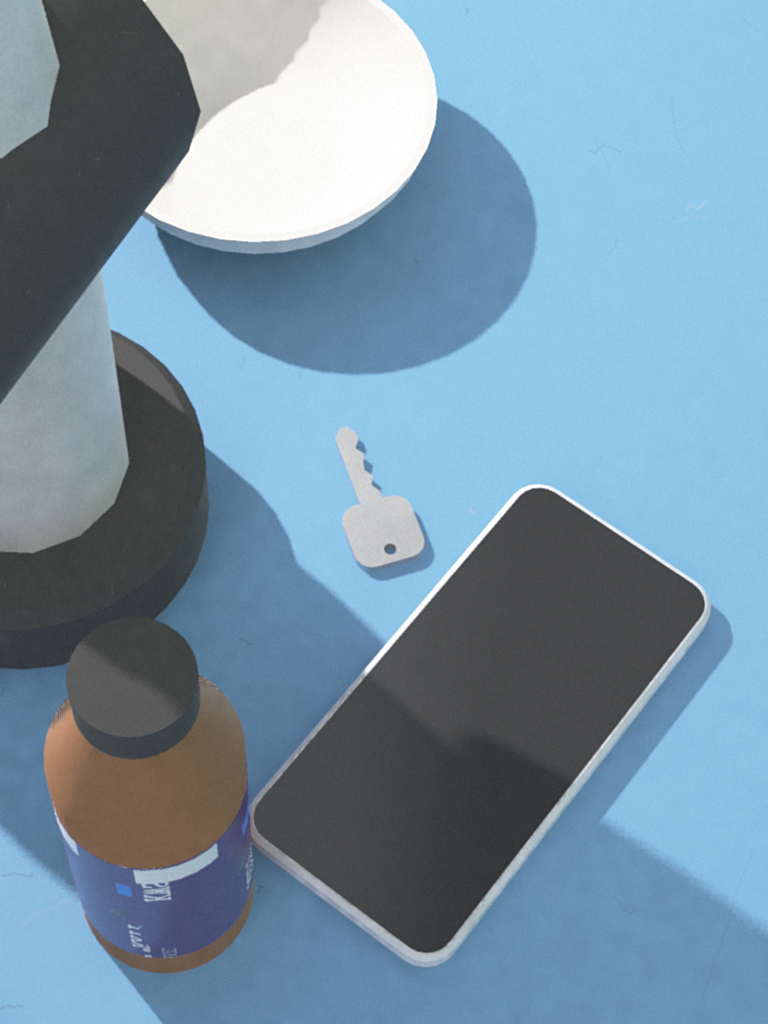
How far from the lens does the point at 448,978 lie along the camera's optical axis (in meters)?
0.591

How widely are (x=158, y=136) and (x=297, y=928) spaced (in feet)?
0.761

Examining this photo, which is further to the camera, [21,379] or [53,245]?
[21,379]

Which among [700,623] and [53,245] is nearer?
[53,245]

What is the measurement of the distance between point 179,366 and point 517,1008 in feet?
0.785

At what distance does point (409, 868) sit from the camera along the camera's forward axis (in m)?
0.598

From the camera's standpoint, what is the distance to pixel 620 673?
0.630m

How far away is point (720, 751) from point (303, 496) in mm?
154

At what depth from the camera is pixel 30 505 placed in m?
0.590

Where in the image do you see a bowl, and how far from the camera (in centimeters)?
[293,120], 73.6 centimeters

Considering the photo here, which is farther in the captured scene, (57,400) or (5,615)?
(5,615)

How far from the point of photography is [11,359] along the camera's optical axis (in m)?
0.481

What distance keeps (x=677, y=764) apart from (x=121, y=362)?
0.693 ft

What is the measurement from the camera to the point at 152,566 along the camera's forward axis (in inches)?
24.22

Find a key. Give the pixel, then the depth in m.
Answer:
(376, 516), 0.659 m

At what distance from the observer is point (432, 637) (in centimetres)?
63.4

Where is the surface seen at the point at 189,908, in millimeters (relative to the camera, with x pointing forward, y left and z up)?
(544, 51, -104)

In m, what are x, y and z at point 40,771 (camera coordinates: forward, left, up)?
(0.617, 0.102, -0.077)

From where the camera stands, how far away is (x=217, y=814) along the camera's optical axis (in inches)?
19.81
